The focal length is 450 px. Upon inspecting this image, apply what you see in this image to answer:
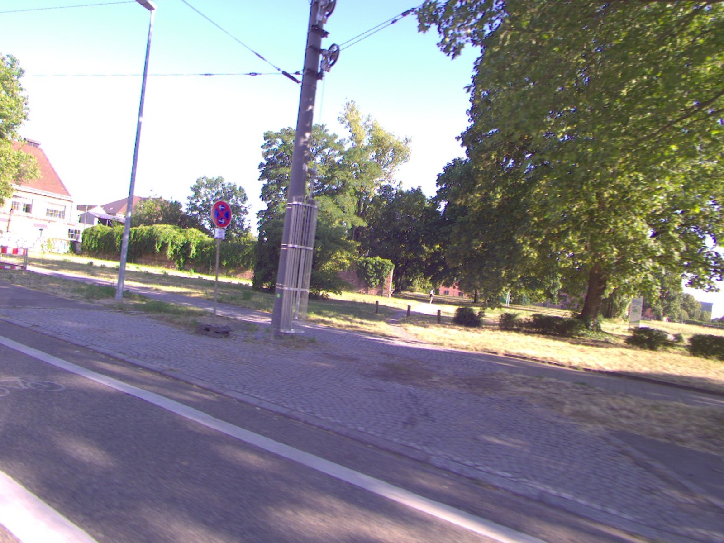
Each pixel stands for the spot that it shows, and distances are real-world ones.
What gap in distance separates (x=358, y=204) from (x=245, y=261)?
1638 centimetres

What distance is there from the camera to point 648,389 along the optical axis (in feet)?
29.6

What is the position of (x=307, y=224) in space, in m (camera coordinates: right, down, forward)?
(-1.27, -1.04, 10.27)

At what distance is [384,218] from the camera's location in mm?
53517

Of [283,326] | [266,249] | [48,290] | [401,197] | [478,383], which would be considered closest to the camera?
[478,383]

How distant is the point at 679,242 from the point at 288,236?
14.2m

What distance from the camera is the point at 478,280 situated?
644 inches

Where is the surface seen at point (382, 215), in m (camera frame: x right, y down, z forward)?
(2.34, -6.38, 53.34)

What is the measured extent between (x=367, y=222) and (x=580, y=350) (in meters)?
43.0

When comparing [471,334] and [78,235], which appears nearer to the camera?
[471,334]

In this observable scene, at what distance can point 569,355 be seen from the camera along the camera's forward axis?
11.7 meters

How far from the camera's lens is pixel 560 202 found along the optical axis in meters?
11.9

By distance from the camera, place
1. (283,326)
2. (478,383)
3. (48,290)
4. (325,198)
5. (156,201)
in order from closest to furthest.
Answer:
(478,383)
(283,326)
(48,290)
(325,198)
(156,201)

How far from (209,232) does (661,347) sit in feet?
170

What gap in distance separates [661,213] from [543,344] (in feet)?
16.2

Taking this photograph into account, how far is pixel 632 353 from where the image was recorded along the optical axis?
13.5 meters

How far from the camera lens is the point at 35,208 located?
6204cm

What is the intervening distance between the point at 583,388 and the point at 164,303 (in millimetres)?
11596

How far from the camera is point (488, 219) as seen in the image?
17912mm

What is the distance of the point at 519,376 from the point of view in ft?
28.4

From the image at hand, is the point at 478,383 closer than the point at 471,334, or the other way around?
the point at 478,383

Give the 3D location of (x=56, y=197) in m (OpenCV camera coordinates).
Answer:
(-45.04, -10.43, 64.12)

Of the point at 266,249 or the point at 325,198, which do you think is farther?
the point at 325,198
